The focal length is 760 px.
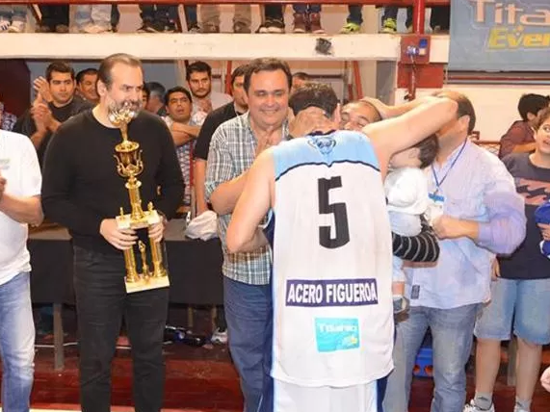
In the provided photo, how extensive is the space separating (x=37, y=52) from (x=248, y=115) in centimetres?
494

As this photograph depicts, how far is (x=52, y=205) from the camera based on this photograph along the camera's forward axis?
3588 mm

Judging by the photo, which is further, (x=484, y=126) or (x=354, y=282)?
(x=484, y=126)

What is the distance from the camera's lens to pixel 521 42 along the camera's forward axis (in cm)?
795

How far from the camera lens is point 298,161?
2.55 m

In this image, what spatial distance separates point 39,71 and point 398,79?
6.15 m

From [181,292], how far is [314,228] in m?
3.17

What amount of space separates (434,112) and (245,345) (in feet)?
5.28

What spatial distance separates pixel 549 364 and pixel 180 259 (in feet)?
9.36

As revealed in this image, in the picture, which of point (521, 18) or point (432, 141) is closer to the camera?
point (432, 141)

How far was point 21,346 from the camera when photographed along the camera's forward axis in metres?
3.81

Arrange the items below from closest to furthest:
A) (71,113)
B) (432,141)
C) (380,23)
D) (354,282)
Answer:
1. (354,282)
2. (432,141)
3. (71,113)
4. (380,23)

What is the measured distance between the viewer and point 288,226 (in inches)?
100

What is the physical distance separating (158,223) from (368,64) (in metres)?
8.34

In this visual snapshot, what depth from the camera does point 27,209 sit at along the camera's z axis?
3.64 metres

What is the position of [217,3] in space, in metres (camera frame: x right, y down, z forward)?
(-0.61, -2.15, 8.01)

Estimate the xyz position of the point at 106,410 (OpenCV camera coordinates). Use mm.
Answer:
(-863, 1050, 3829)

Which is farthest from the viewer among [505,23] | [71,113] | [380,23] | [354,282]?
[380,23]

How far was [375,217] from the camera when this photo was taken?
103 inches

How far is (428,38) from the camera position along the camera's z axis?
7.87 meters

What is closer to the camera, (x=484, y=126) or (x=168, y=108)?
(x=168, y=108)

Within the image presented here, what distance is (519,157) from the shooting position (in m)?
4.78

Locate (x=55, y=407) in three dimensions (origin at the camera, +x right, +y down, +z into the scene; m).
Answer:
(-1.40, 1.29, 4.73)
